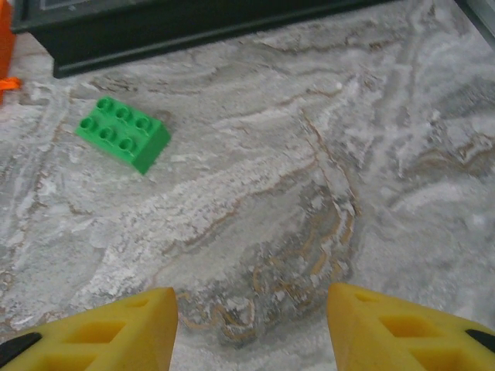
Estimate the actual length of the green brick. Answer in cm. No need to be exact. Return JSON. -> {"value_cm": 5}
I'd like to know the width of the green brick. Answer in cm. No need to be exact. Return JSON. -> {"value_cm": 3}
